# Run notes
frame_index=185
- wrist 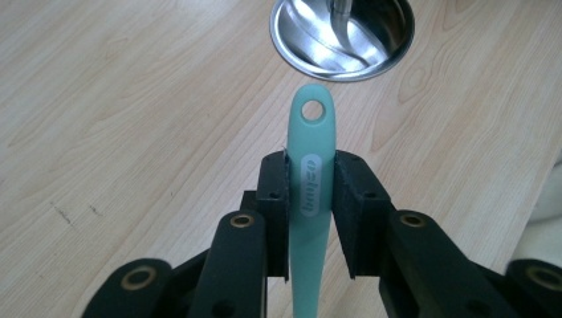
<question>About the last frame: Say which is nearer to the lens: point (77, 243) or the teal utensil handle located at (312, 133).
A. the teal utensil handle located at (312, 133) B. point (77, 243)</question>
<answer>A</answer>
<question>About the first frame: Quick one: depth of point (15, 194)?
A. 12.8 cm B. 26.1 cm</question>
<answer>B</answer>
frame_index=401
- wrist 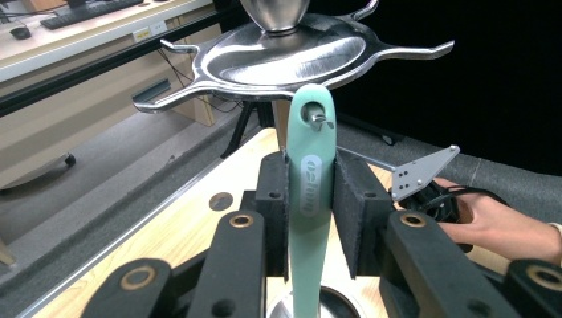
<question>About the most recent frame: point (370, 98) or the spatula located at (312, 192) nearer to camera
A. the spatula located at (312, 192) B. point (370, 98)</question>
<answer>A</answer>
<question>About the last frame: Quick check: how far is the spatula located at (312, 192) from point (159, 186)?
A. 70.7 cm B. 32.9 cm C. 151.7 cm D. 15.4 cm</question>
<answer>C</answer>
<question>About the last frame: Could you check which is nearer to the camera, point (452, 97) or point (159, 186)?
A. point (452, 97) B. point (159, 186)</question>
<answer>A</answer>
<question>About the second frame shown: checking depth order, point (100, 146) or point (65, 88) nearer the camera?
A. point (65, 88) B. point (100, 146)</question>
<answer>A</answer>
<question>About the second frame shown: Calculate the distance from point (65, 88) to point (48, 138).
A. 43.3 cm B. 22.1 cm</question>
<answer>A</answer>
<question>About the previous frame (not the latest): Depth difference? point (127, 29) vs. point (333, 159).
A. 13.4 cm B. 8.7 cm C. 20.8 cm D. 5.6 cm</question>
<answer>C</answer>
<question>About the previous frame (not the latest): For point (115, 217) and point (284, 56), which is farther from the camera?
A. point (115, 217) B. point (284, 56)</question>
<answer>B</answer>
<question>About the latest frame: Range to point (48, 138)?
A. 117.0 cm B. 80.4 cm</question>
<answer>A</answer>
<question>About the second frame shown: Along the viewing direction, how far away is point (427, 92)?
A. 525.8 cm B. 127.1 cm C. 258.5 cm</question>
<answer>B</answer>
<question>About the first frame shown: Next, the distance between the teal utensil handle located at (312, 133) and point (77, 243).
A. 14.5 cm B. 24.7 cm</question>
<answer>B</answer>
